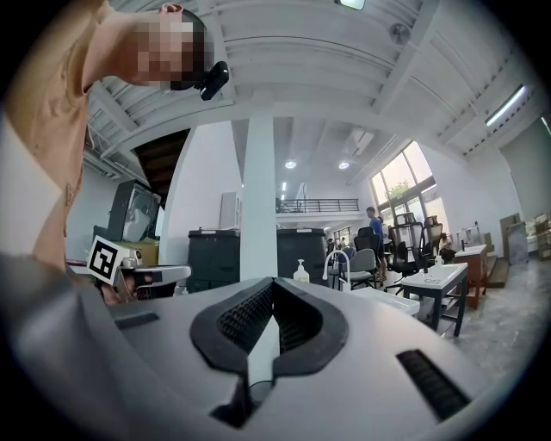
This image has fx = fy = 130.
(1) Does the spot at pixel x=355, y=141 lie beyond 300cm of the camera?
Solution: Yes
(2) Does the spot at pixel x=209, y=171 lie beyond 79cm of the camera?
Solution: Yes
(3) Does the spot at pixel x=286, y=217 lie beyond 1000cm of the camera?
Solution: No
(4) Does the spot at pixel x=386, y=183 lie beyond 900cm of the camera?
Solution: No
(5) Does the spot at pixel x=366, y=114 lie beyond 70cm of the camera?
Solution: Yes
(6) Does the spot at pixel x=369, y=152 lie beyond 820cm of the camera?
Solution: No
